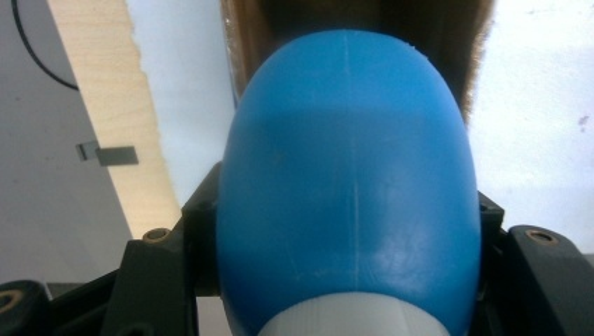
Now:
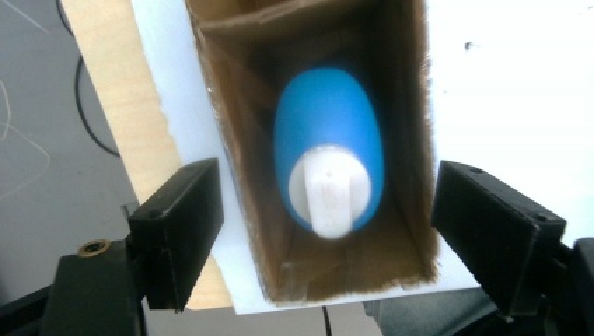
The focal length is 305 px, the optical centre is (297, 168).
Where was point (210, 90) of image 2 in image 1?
[226, 20]
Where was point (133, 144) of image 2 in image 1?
[95, 76]
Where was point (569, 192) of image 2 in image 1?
[541, 182]
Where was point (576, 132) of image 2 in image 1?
[563, 125]
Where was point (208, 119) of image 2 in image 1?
[189, 58]
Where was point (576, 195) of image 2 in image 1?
[546, 185]
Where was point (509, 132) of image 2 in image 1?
[503, 117]
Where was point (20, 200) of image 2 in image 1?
out of view
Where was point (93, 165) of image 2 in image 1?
[35, 93]
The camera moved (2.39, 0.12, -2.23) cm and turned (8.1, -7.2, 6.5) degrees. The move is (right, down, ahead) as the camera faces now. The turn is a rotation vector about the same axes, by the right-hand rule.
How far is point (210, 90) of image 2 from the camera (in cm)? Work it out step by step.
Same point in image 1: (226, 20)
Lens distortion: small
With the camera's turn undone = (226, 20) rotated by (-8.1, 7.2, -6.5) degrees = (255, 79)
Parallax in x = 255 - 210 = 45 px
Pixels from centre = 255 - 297 = -42 px
Depth = (focal length * move right - pixels from centre * move ahead) / parallax = (305 * 2.39 - (-42) * (-2.23)) / 45 = (728.95 - 93.66) / 45 = 635.29 / 45 = 14.1 cm
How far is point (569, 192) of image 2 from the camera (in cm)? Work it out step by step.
Same point in image 1: (541, 182)
Lens distortion: small
With the camera's turn undone = (541, 182) rotated by (-8.1, 7.2, -6.5) degrees = (617, 196)
Parallax in x = 617 - 569 = 48 px
Pixels from centre = 617 - 297 = 320 px
Depth = (focal length * move right - pixels from centre * move ahead) / parallax = (305 * 2.39 - 320 * (-2.23)) / 48 = (728.95 - (-713.6)) / 48 = 1442.55 / 48 = 30.1 cm
